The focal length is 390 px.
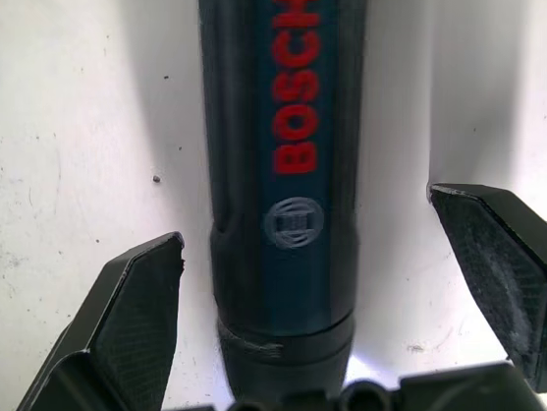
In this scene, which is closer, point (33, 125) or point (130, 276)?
point (130, 276)

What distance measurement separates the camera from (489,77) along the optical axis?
0.093 meters

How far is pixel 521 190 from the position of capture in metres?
0.102

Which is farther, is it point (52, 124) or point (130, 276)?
point (52, 124)

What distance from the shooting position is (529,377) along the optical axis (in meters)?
0.068

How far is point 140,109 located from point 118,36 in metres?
0.018

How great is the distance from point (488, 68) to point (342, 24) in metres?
0.047

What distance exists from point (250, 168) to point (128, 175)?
0.168 feet

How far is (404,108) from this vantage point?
9.8 cm

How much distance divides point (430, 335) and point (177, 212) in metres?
0.085

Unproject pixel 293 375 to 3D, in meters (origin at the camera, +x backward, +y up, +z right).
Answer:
(-0.096, -0.042, 0.005)

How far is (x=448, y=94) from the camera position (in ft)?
0.314

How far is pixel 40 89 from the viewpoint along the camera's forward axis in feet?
0.350

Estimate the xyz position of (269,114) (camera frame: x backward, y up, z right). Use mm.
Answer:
(-70, 17, -1)

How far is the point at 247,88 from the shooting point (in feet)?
0.229

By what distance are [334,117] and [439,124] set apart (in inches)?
1.59

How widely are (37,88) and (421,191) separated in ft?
0.361

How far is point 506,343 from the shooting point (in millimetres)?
74

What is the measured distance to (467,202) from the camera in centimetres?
8.2

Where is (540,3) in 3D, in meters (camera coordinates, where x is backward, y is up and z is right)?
(-0.085, 0.046, 0.061)
